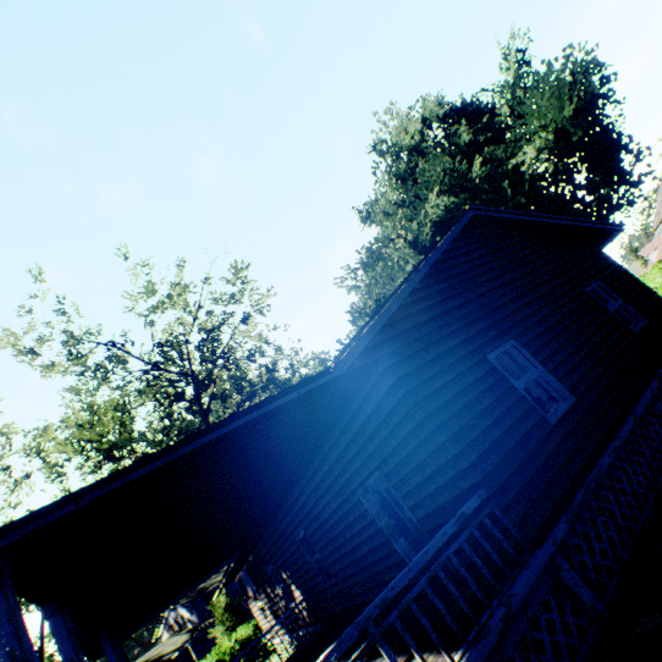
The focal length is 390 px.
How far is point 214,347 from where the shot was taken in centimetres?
2753

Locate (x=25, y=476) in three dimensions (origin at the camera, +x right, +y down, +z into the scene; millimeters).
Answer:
(-17841, 8604, 23355)

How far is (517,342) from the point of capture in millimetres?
7650

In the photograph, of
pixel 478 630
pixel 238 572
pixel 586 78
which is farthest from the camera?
pixel 586 78

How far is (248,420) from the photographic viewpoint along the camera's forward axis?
4.38 m

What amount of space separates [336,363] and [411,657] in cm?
421

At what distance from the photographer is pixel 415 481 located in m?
6.44

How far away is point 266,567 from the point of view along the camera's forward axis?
1517 cm

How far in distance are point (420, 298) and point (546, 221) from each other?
5.80 m

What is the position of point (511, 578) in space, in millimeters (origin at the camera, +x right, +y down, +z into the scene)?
(2251, 3097, 4641)

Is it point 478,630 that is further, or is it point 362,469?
point 362,469

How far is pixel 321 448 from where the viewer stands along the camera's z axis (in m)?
8.59

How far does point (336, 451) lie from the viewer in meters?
8.14

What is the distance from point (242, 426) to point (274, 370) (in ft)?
71.6

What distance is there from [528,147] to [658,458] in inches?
1102

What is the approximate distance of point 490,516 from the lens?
5.39m

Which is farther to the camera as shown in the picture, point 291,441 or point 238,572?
point 238,572

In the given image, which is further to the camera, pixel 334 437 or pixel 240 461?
pixel 334 437

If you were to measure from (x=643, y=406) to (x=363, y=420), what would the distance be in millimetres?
5578

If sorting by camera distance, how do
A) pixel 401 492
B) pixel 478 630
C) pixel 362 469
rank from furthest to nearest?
pixel 362 469, pixel 401 492, pixel 478 630

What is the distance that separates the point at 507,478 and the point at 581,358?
400 centimetres

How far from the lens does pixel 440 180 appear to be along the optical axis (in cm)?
3191

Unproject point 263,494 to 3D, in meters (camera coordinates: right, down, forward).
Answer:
(-1.48, 3.61, 8.53)
